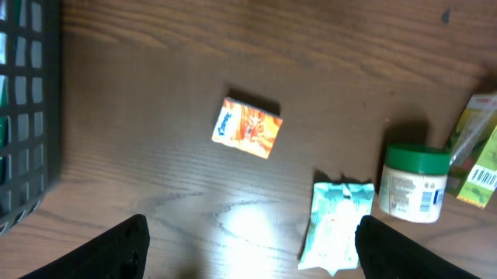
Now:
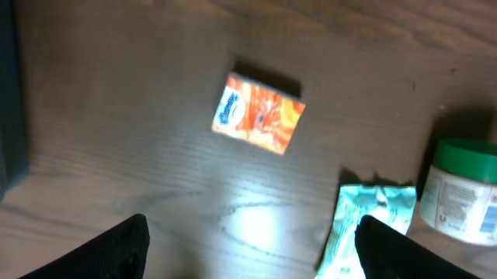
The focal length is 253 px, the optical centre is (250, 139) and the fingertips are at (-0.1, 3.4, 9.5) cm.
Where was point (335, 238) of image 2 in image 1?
[312, 228]
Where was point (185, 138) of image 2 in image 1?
[190, 148]
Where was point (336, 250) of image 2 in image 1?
[314, 238]
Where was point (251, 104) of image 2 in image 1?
[242, 120]
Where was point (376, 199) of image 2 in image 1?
[342, 193]
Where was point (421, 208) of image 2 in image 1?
[379, 199]
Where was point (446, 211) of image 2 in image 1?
[396, 199]
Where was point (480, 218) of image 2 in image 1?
[418, 201]
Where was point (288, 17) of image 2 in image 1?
[268, 55]
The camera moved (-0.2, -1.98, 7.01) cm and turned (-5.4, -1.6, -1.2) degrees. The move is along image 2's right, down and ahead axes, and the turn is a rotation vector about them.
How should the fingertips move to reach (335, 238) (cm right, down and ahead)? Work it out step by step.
Match in image 1: (312, 228)
Lens distortion: small
With the camera's turn undone = (312, 228) rotated by (5.4, 1.6, 1.2) degrees = (316, 204)
Parallax in y = 204 − 238 = -34 px
Pixels from centre = 204 − 139 = 65 px
Depth = (focal length × move down − pixels from centre × move ahead) / parallax = (253 × (-1.98) − 65 × 7.01) / (-34) = (-500.94 − 455.65) / (-34) = -956.59 / (-34) = 28.1 cm
Right of the camera = (x − centre x) × depth / focal length = (335 − 250) × 28.1 / 253 = 9.4 cm
Down from the camera = (y − centre y) × depth / focal length = (238 − 139) × 28.1 / 253 = 11.0 cm
From the fingertips = (right, down, depth) − fingertips = (9.4, 11.0, 28.1) − (-0.1, 3.4, 9.5) = (9.5, 7.6, 18.6) cm
Between the fingers? no
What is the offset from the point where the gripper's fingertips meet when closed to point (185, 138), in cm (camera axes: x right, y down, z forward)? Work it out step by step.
Match in image 1: (190, 148)
Lens distortion: small
With the camera's turn undone = (190, 148) rotated by (5.4, 1.6, 1.2) degrees = (197, 123)
Parallax in y = 123 − 138 = -15 px
Pixels from centre = 123 − 139 = -16 px
Depth = (focal length × move down − pixels from centre × move ahead) / parallax = (253 × (-1.98) − (-16) × 7.01) / (-15) = (-500.94 − (-112.16)) / (-15) = -388.78 / (-15) = 25.9 cm
Right of the camera = (x − centre x) × depth / focal length = (185 − 250) × 25.9 / 253 = -6.7 cm
Down from the camera = (y − centre y) × depth / focal length = (138 − 139) × 25.9 / 253 = -0.1 cm
From the fingertips = (right, down, depth) − fingertips = (-6.7, -0.1, 25.9) − (-0.1, 3.4, 9.5) = (-6.6, -3.5, 16.4) cm
Between the fingers? no
